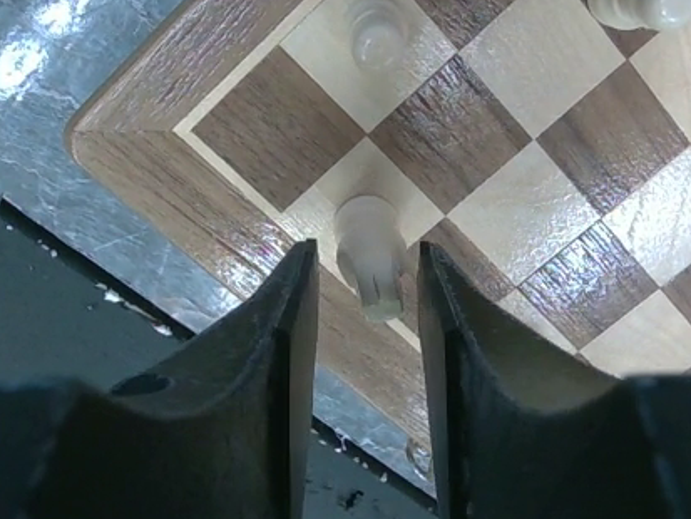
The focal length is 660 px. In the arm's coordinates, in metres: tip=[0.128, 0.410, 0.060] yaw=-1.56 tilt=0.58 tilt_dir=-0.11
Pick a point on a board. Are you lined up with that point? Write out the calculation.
Board: at (574, 154)
Where the gripper would land: (366, 260)
Gap right in the image ≈ 0.055 m
Gap up in the image ≈ 0.017 m
Image right, in the arm's axes = (cos(yaw), sin(yaw)) = (cos(-1.56), sin(-1.56)) = (0.011, -1.000)
Image up, in the arm's axes = (-sin(yaw), cos(yaw)) = (1.000, 0.011)
Move = gap right * image right + gap up * image up = 0.055 * (0.011, -1.000) + 0.017 * (1.000, 0.011) = (0.018, -0.055) m
New position = tip + move = (0.128, 0.410) + (0.018, -0.055) = (0.146, 0.355) m
Length of the move = sqrt(0.018^2 + (-0.055)^2) = 0.058 m
Lined up (within 0.02 m)? 0.058 >= 0.02, so no
